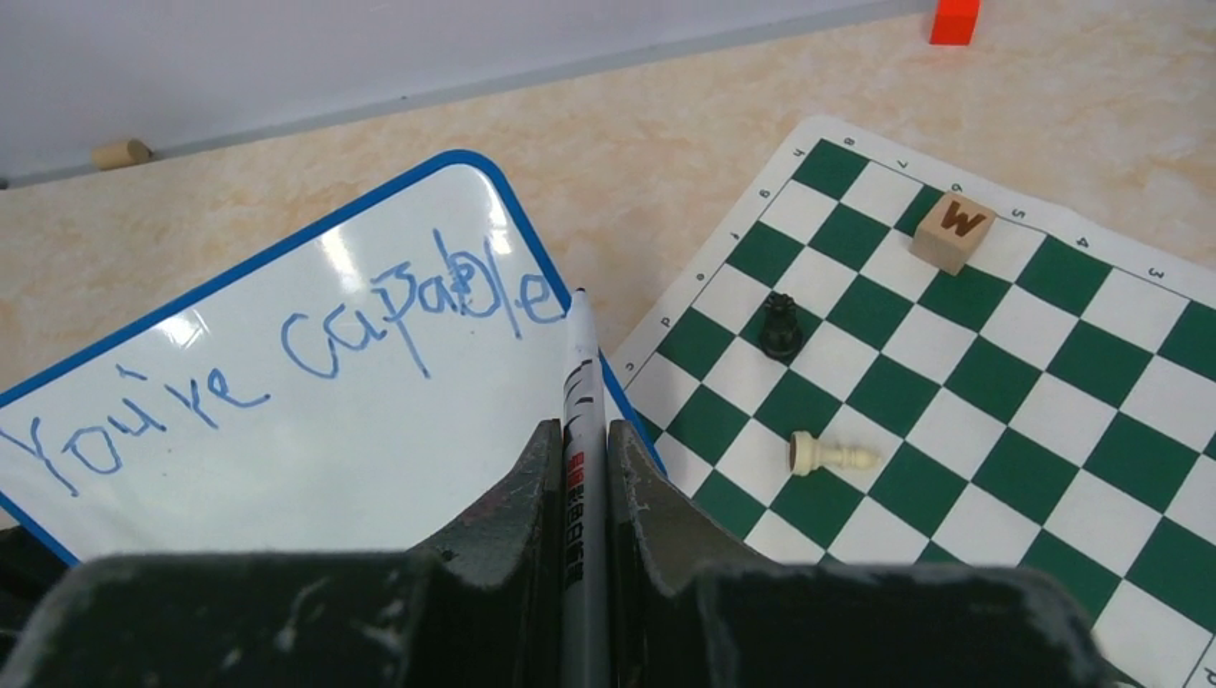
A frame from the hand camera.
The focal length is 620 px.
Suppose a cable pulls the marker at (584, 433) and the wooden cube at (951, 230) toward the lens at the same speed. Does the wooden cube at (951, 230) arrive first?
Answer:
no
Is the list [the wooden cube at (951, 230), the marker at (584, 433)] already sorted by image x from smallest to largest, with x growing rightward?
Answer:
no
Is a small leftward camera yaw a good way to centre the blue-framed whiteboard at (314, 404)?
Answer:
yes
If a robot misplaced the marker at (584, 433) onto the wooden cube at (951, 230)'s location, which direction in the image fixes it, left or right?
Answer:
left
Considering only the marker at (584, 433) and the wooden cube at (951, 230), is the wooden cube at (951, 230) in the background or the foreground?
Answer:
the background
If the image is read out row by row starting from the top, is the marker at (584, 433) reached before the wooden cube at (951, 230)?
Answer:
no
